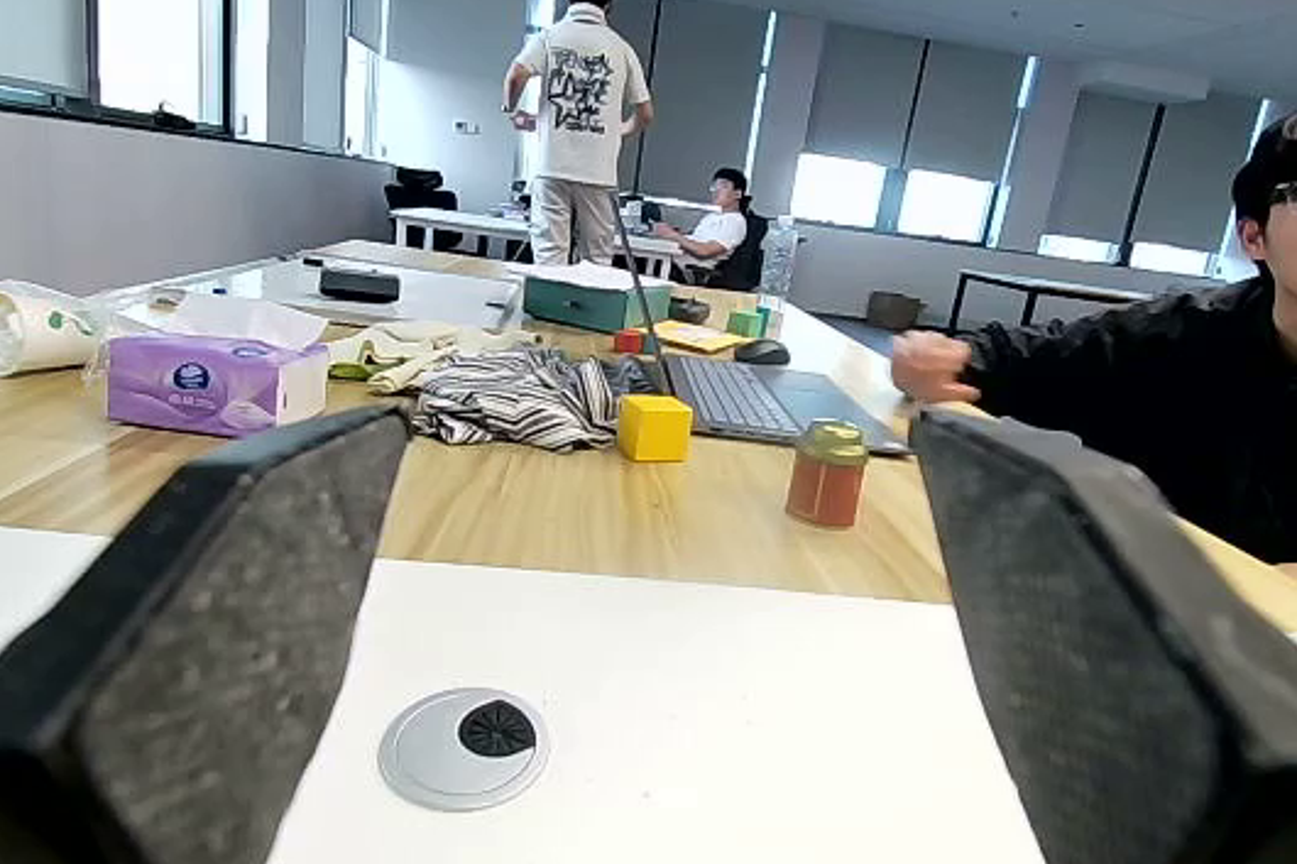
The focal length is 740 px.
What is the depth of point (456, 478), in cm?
52.9
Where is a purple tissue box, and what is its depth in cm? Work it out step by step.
Pixel: (170, 383)
Opposite edges: (212, 434), (220, 339)
Span in the image = √((220 - 212)² + (434 - 339)²) = 95 px
Real span ≈ 6.9 cm
Depth = focal length × real span / span in the image = 740 × 6.9 / 95 = 53.7 cm
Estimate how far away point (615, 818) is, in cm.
24.6
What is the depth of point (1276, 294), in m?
0.846
